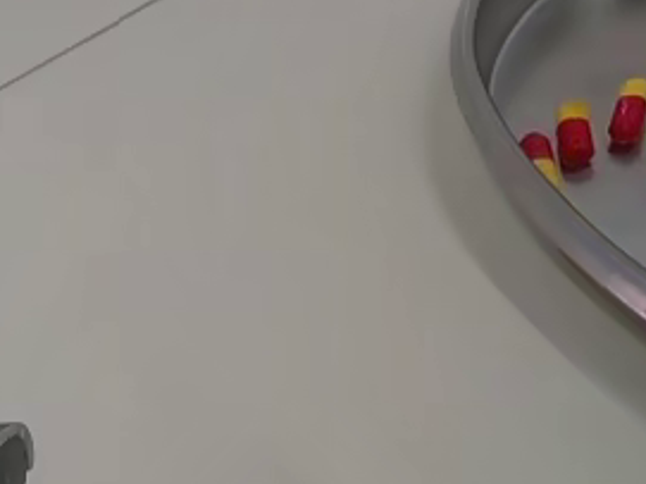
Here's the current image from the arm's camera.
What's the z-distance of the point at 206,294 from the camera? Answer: 23.0cm.
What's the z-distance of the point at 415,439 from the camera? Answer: 19.3cm.
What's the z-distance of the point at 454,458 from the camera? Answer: 18.8cm.
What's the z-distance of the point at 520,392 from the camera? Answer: 19.6cm.
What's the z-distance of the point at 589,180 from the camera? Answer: 22.5cm.
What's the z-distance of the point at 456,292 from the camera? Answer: 21.6cm.
